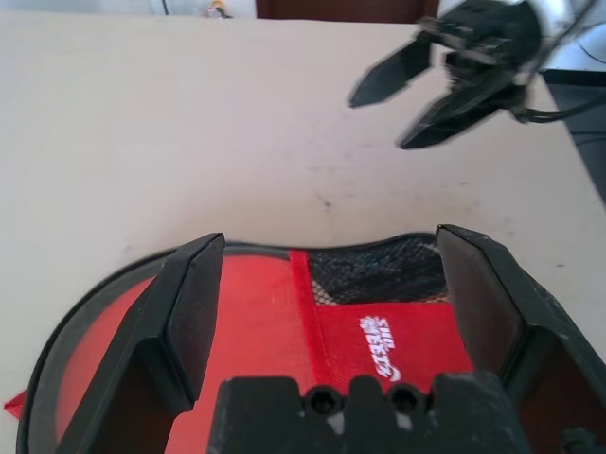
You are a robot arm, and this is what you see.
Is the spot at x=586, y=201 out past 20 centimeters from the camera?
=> yes
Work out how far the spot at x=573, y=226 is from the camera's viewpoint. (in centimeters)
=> approximately 31.5 centimeters
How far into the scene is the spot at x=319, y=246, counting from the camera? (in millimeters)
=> approximately 296 millimeters
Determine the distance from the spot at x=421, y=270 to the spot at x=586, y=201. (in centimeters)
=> approximately 19.4 centimeters
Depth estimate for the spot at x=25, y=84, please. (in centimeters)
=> approximately 47.4 centimeters
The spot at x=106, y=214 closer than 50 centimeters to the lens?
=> yes
